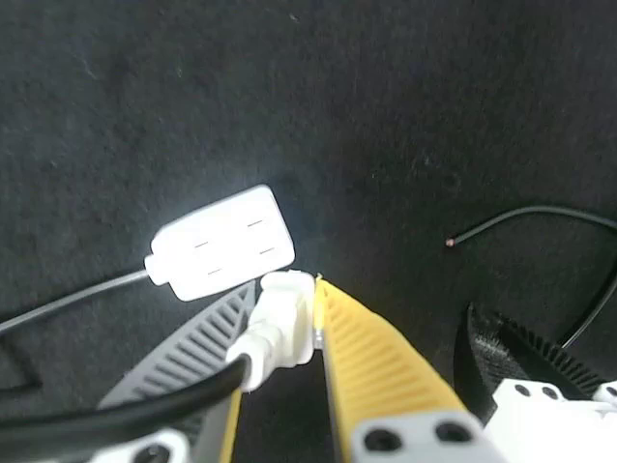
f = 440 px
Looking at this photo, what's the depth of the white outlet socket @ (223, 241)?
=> It's about 162 mm away.
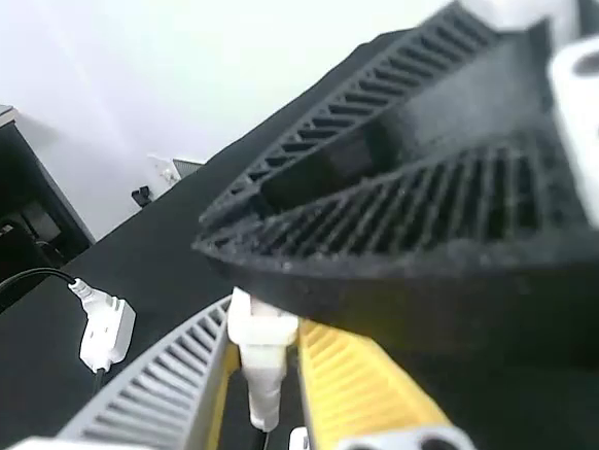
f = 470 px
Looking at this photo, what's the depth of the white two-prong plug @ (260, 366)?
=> It's about 117 mm away.
